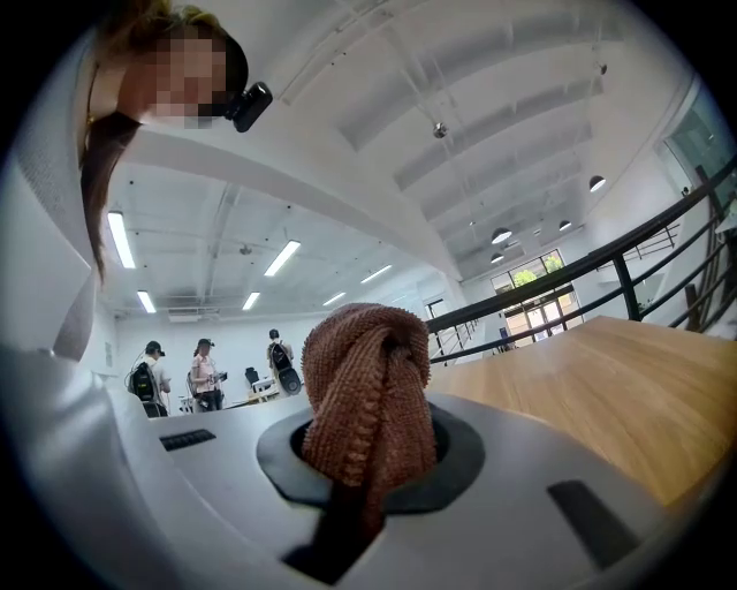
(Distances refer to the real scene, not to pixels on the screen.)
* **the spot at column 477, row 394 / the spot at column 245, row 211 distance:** 396 centimetres
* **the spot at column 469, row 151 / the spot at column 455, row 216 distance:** 217 centimetres
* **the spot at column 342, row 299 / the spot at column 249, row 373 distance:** 443 centimetres
